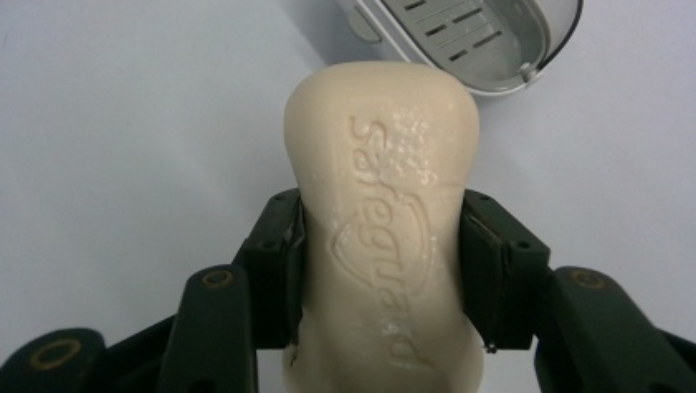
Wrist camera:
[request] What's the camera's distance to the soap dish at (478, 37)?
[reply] approximately 185 millimeters
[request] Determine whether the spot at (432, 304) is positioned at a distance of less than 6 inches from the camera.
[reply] yes
